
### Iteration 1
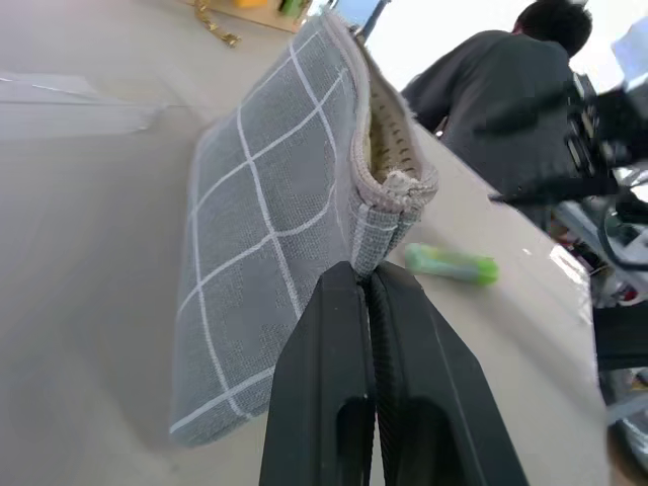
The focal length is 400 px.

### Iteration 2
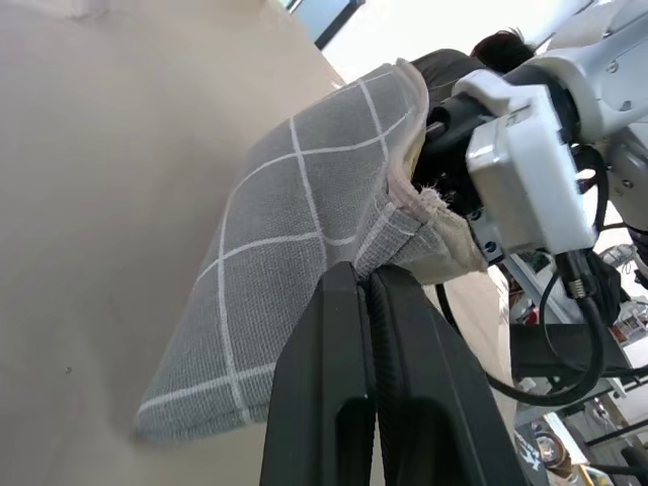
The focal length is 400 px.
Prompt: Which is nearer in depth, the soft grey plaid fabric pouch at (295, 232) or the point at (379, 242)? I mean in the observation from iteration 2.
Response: the point at (379, 242)

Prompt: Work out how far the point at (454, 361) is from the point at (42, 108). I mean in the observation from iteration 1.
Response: 24.7 cm

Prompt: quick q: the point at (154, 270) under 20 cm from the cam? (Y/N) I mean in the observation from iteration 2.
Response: Y

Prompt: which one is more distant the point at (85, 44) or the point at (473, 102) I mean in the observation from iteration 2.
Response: the point at (85, 44)

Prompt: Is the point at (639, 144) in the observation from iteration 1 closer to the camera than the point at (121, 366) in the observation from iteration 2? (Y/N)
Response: N

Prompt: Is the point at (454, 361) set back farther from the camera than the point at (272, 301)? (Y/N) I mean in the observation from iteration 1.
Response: N

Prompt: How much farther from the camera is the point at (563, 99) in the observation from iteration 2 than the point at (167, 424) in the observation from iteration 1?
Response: 2.8 cm

